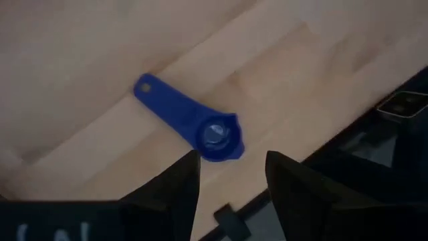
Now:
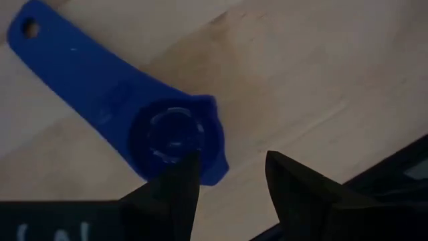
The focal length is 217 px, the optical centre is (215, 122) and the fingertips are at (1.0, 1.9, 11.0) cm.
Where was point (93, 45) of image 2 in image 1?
[178, 94]
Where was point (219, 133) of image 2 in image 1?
[241, 129]
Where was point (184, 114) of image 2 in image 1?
[221, 123]
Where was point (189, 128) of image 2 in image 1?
[225, 129]
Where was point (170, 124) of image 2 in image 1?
[215, 128]
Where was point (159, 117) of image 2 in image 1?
[209, 126]
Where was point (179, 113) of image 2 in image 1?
[219, 123]
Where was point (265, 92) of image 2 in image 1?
[260, 107]
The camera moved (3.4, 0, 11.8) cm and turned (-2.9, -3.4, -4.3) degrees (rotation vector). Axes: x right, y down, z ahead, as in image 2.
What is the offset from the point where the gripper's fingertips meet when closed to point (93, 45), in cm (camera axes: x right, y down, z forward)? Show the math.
Same point in image 1: (178, 94)
Lens distortion: small
With the camera's turn undone = (178, 94) rotated by (2.9, 3.4, 4.3) degrees = (193, 81)
Disparity in x = 193 − 93 = 100 px
Pixels from centre = 193 − 215 = -22 px
Depth = (focal length × move right − pixels from centre × move ahead) ÷ disparity = (217 × 3.4 − (-22) × 11.8) ÷ 100 = (737.8 − (-259.6)) ÷ 100 = 997.4 ÷ 100 = 10.0 cm
Right of the camera = (x − centre x) × depth ÷ focal length = (93 − 215) × 10.0 ÷ 217 = -5.6 cm
Down from the camera = (y − centre y) × depth ÷ focal length = (45 − 122) × 10.0 ÷ 217 = -3.5 cm
From the fingertips = (right, down, depth) − fingertips = (-5.6, -3.5, 10.0) − (1.0, 1.9, 11.0) = (-6.6, -5.4, -1.0) cm
If I closed now, would that point be between the fingertips? no
